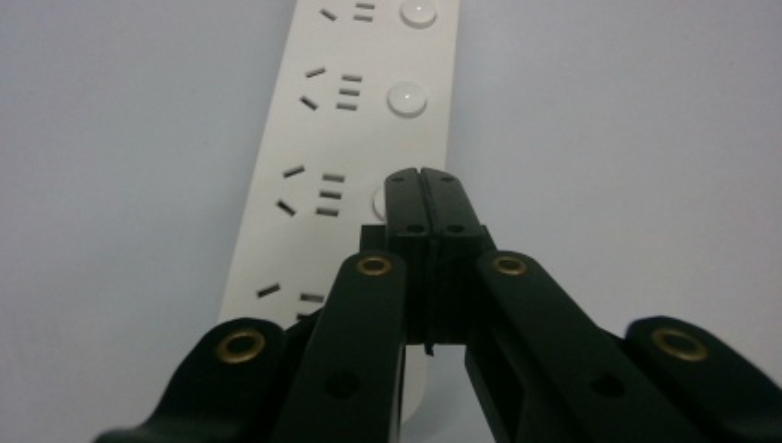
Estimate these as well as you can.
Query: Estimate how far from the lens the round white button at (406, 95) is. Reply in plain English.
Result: The range from the camera to the round white button at (406, 95) is 15.2 cm.
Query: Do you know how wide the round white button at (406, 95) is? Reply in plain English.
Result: The true width of the round white button at (406, 95) is 1.4 cm.
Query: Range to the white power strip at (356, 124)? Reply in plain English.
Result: The distance between the camera and the white power strip at (356, 124) comes out to 15.0 cm.
